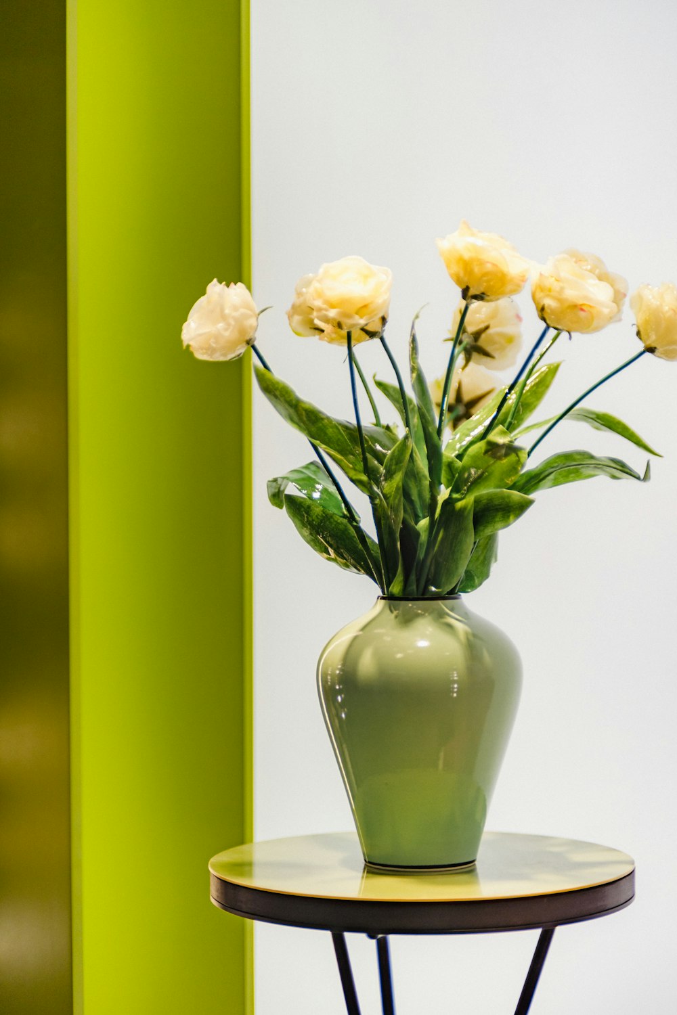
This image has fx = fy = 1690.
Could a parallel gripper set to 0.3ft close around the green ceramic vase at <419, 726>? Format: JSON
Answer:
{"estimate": false}
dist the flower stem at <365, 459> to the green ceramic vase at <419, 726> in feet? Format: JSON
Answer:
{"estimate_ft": 0.9}
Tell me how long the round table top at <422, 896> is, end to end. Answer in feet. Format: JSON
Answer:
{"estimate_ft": 1.3}
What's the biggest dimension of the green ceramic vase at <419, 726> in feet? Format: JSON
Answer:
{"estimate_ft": 0.9}
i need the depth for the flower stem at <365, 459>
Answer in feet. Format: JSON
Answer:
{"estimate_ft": 5.7}
